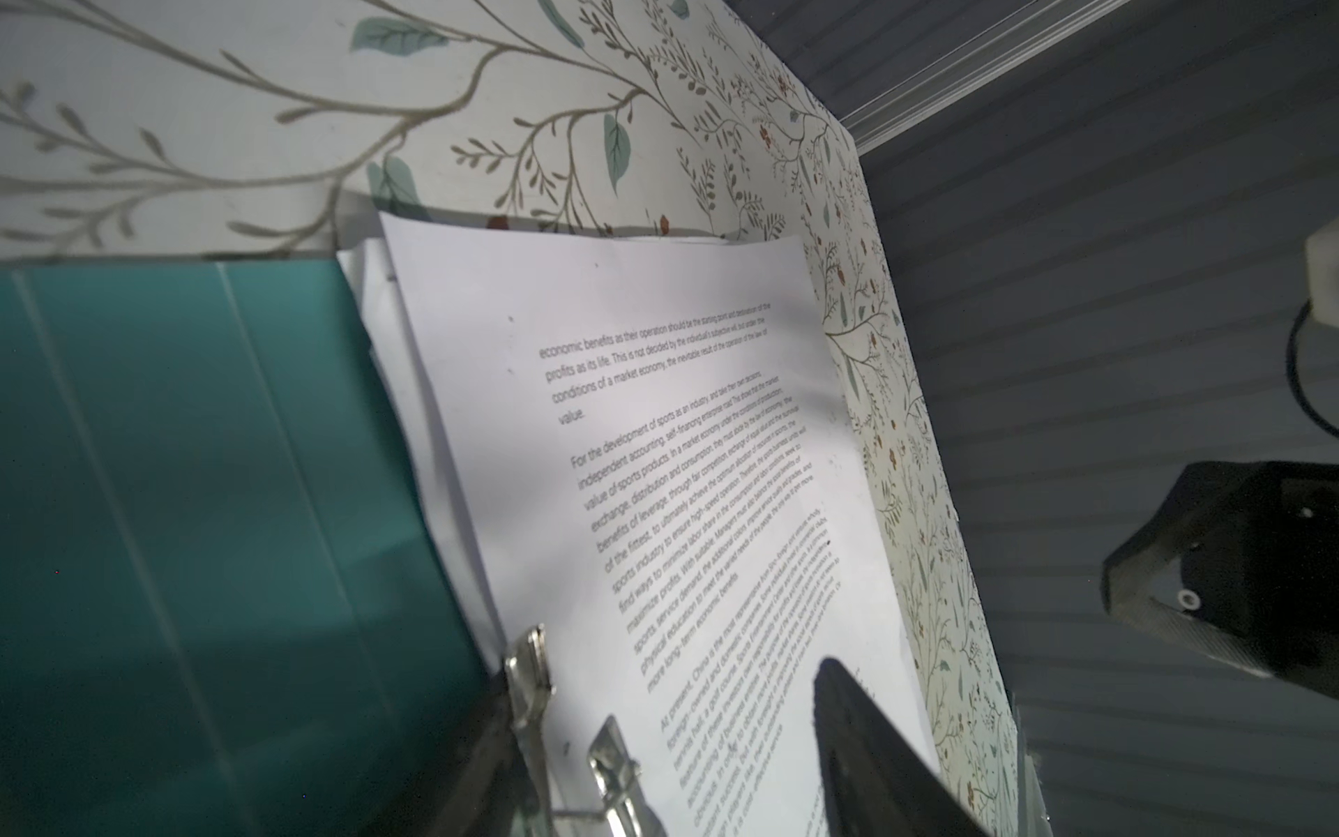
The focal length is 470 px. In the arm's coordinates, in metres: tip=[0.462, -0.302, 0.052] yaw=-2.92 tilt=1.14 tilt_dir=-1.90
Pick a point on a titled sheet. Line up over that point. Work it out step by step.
Titled sheet: at (634, 385)
Spot straight below the gripper: (574, 685)
Error right in the picture ≈ 0.015 m
Error up in the picture ≈ 0.080 m
Picture right, in the arm's axes = (cos(yaw), sin(yaw)) = (cos(-2.92), sin(-2.92)) = (-0.976, -0.220)
Picture up, in the arm's axes = (-sin(yaw), cos(yaw)) = (0.220, -0.976)
Move = error right × picture right + error up × picture up = 0.015 × (-0.976, -0.220) + 0.080 × (0.220, -0.976) = (0.003, -0.081) m
New position = tip + move = (0.462, -0.302) + (0.003, -0.081) = (0.465, -0.383) m
Length of the move = √(0.003² + (-0.081)²) = 0.081 m
Lined up before the move (within 0.02 m)? 0.081 ≥ 0.02, so no
